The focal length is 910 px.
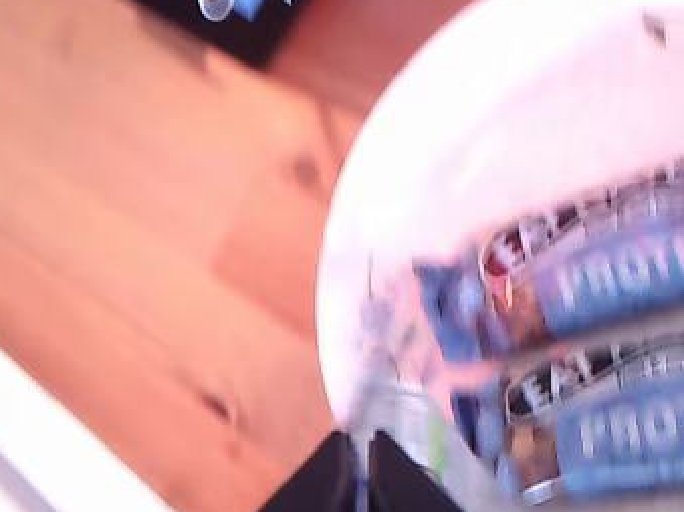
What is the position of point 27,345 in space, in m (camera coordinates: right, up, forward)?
(-0.141, -0.040, 0.411)

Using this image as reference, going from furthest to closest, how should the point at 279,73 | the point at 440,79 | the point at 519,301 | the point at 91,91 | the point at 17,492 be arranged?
the point at 91,91, the point at 17,492, the point at 279,73, the point at 440,79, the point at 519,301

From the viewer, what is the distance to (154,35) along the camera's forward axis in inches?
15.95

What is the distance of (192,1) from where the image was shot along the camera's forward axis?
32.0cm

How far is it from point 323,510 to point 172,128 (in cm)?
30.6

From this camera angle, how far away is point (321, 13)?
1.177ft

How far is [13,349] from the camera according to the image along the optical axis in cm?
41.5

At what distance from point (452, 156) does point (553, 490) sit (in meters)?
0.110

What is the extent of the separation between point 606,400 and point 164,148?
0.223 metres

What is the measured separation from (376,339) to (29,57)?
25.8 centimetres

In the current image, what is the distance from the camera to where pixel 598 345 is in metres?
0.256

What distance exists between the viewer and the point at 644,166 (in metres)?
0.272

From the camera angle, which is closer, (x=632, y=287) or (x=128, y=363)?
(x=632, y=287)

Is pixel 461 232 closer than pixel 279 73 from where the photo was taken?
Yes

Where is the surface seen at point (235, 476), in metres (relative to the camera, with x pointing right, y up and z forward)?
(-0.040, -0.082, 0.339)

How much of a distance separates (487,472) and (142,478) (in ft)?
0.527

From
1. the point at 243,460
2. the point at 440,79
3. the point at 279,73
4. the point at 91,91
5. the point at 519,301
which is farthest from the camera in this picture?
the point at 91,91

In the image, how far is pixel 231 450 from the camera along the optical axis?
1.123ft

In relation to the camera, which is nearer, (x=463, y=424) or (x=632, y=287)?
(x=632, y=287)

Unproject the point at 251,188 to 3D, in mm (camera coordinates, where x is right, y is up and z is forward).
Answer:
(-36, 27, 360)

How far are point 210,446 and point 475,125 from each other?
0.515 ft

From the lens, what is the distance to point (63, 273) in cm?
40.7

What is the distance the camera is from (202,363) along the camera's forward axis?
1.171 ft
